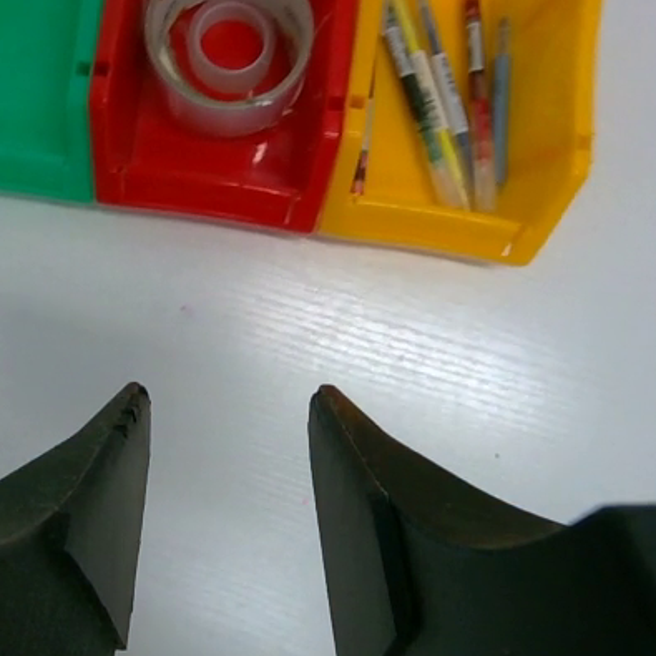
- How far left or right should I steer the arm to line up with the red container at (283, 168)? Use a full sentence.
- I need to move sideways to line up with the red container, and the move is 30 mm to the right.
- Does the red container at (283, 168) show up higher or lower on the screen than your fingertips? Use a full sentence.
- The red container at (283, 168) is higher in the frame.
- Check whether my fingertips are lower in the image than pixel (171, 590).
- No.
